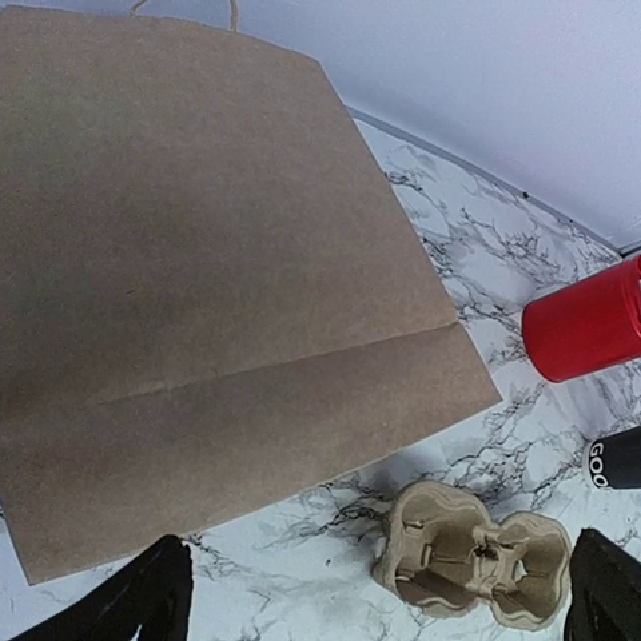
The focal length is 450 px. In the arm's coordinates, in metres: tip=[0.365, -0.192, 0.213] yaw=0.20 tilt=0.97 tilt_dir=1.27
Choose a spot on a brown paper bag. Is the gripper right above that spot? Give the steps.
Brown paper bag: at (214, 326)
Going straight down, the gripper lands at: (253, 535)
Error right in the image: about -0.021 m
Error up in the image: about 0.084 m
Image right, in the arm's axes = (cos(yaw), sin(yaw)) = (cos(0.20), sin(0.20)) = (0.980, 0.199)
Image up, in the arm's axes = (-sin(yaw), cos(yaw)) = (-0.199, 0.980)
Move = error right * image right + error up * image up = -0.021 * (0.980, 0.199) + 0.084 * (-0.199, 0.980) = (-0.037, 0.078) m
Target = tip + move = (0.365, -0.192) + (-0.037, 0.078) = (0.328, -0.114) m
Distance to move = sqrt((-0.037)^2 + 0.078^2) = 0.086 m
Lined up (within 0.02 m)? 0.086 >= 0.02, so no
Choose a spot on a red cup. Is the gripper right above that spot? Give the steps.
Red cup: at (588, 327)
Going straight down, the gripper lands at: (253, 535)
Error right in the image: about 0.352 m
Error up in the image: about 0.174 m
Image right, in the arm's axes = (cos(yaw), sin(yaw)) = (cos(0.20), sin(0.20)) = (0.980, 0.199)
Image up, in the arm's axes = (-sin(yaw), cos(yaw)) = (-0.199, 0.980)
Move = error right * image right + error up * image up = 0.352 * (0.980, 0.199) + 0.174 * (-0.199, 0.980) = (0.310, 0.241) m
Target = tip + move = (0.365, -0.192) + (0.310, 0.241) = (0.675, 0.049) m
Distance to move = sqrt(0.310^2 + 0.241^2) = 0.393 m
Lined up (within 0.02 m)? 0.393 >= 0.02, so no
